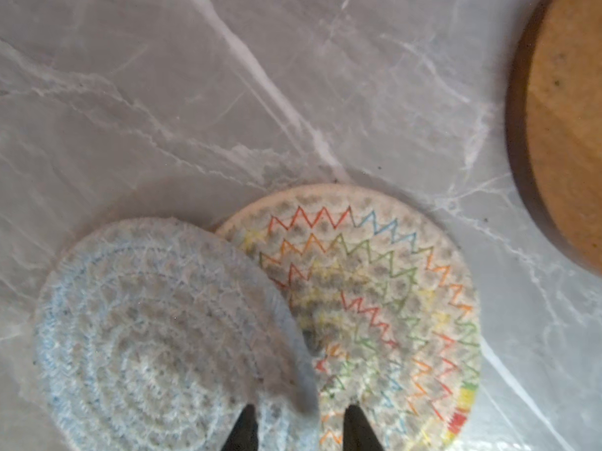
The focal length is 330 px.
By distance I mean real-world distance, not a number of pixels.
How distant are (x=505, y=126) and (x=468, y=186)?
0.020 m

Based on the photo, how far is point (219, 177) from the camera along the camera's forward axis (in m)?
0.113

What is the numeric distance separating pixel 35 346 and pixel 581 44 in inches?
7.59

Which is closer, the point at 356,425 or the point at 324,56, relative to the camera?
the point at 356,425

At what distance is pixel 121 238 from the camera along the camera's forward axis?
0.106 meters

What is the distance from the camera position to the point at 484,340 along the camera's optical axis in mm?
113

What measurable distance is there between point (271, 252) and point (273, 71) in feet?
0.178

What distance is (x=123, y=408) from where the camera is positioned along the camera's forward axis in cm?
11.5

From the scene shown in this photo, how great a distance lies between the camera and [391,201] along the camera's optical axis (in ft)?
0.342

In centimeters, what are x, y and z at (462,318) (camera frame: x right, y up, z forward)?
(5.2, -2.8, 10.6)

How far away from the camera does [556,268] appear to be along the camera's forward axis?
0.355 feet

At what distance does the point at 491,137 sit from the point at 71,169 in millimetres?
140

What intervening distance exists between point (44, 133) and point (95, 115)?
1.9 cm

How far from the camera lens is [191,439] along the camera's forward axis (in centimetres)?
11.2

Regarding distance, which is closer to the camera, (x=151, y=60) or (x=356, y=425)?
(x=356, y=425)

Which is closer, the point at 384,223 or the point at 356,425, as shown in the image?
the point at 356,425

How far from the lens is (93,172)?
115mm

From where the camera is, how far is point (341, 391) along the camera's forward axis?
0.371 ft

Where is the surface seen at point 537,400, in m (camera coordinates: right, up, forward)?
(0.083, -0.057, 0.114)

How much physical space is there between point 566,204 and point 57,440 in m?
0.196

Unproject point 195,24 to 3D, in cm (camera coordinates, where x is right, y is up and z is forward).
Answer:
(-3.3, 6.0, 10.8)
